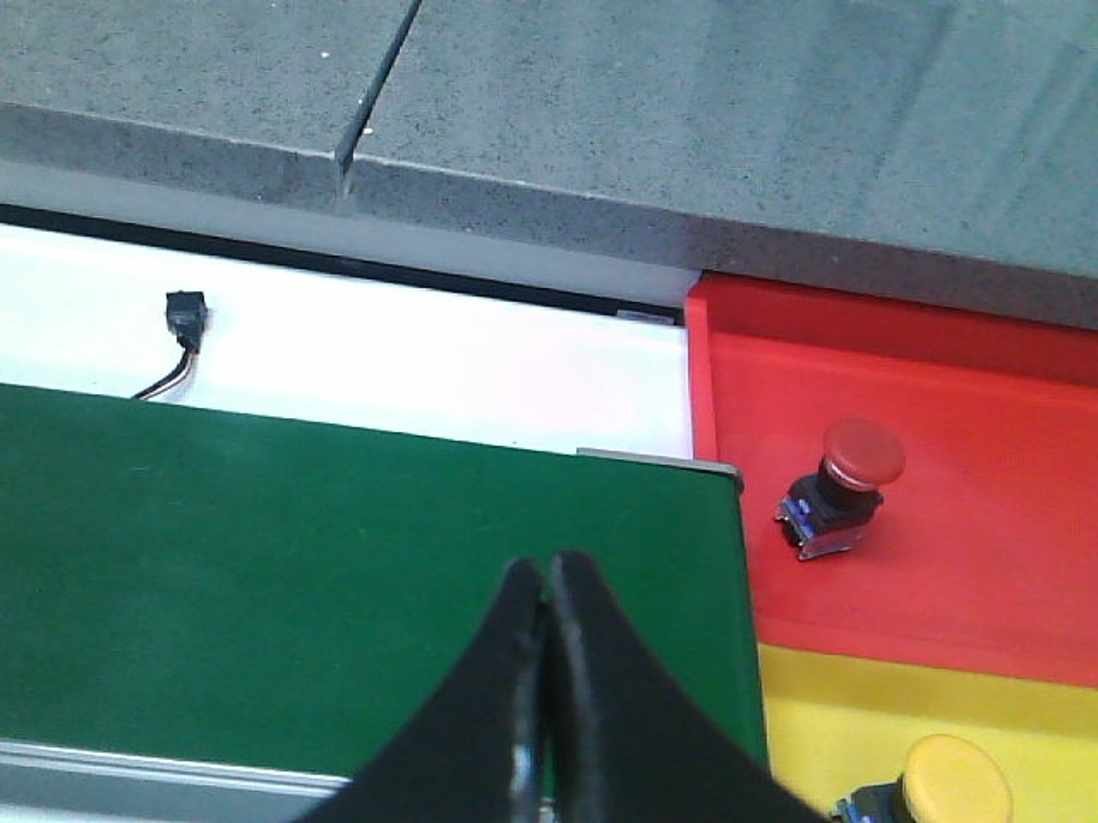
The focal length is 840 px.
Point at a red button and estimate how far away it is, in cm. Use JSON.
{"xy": [863, 453], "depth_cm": 39.8}
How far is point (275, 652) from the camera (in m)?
0.309
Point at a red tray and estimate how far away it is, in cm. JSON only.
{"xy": [970, 575], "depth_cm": 45.0}
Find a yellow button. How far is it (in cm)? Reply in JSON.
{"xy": [954, 784], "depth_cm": 30.0}
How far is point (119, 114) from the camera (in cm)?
47.6
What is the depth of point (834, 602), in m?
0.428
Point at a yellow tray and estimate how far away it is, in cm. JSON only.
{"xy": [844, 715], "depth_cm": 38.9}
